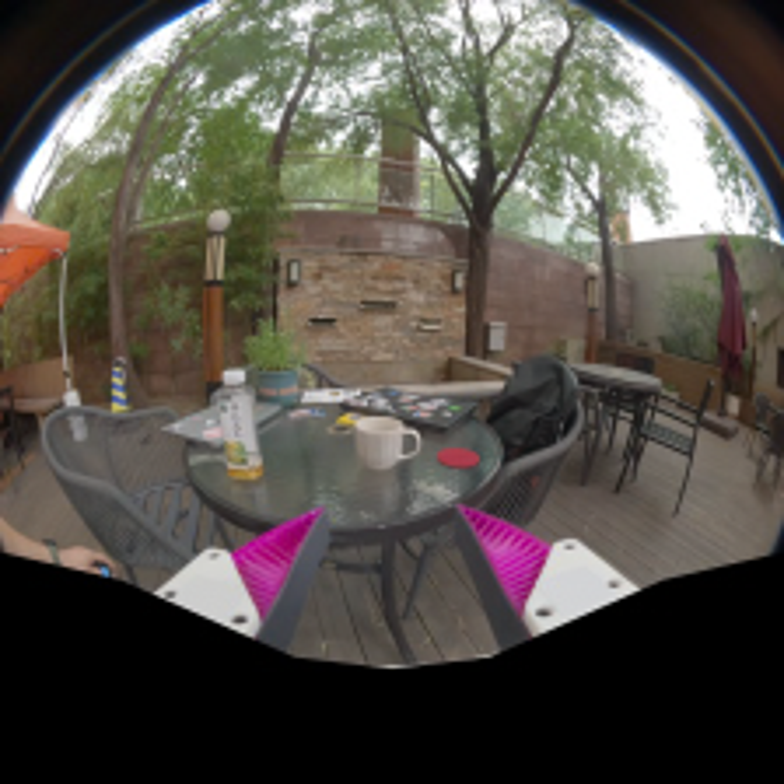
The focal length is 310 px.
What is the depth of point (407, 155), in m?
3.447
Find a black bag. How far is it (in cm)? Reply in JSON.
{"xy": [537, 404], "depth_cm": 84.0}
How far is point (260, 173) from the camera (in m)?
2.255
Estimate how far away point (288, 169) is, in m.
3.026
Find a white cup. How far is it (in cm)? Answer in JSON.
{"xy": [379, 439], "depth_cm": 52.4}
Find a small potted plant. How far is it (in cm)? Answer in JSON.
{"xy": [274, 355], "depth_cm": 86.6}
